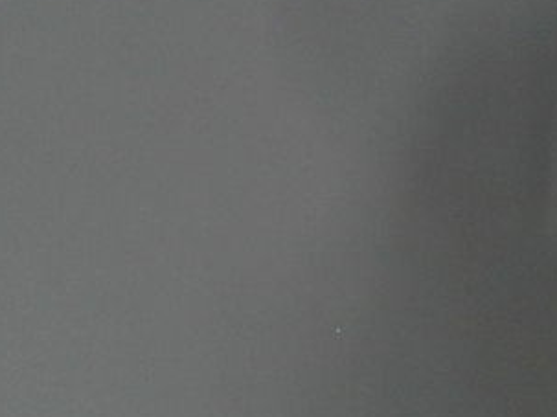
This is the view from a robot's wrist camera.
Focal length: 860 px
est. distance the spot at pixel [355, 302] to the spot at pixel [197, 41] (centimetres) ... 12.4
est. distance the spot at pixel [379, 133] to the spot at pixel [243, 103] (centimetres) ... 5.7
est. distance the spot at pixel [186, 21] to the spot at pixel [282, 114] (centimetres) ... 5.4
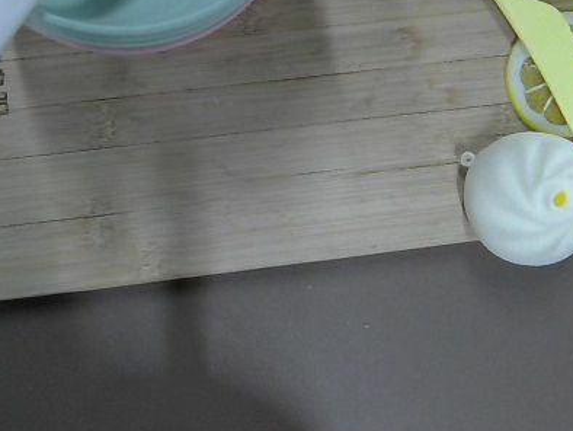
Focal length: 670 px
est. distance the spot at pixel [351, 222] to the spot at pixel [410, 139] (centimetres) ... 4.9
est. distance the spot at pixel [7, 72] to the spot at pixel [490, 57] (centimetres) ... 22.7
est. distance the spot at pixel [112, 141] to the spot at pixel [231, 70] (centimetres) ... 6.5
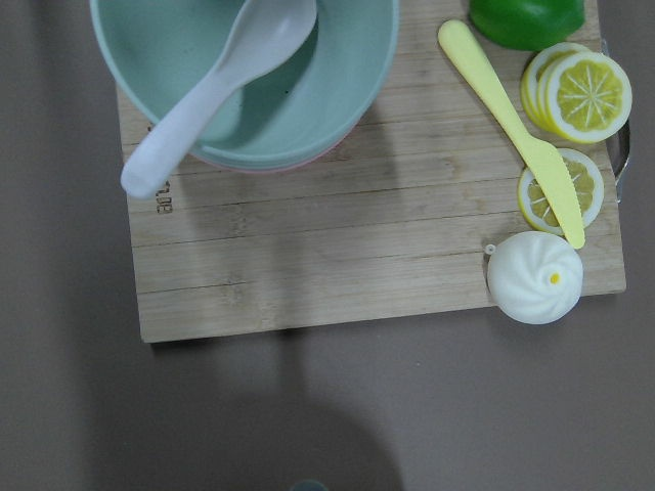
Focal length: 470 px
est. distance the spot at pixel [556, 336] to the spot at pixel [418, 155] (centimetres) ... 15.9
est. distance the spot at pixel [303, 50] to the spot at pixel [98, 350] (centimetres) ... 23.6
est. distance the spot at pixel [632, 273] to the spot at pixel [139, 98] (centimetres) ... 33.4
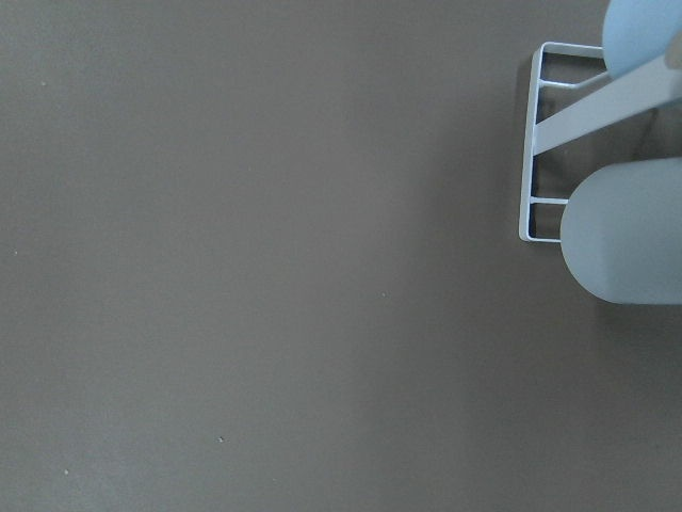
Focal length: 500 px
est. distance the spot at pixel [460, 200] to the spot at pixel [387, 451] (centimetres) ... 18.3
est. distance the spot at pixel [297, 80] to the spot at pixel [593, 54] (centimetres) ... 20.4
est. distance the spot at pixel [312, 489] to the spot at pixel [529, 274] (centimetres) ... 21.3
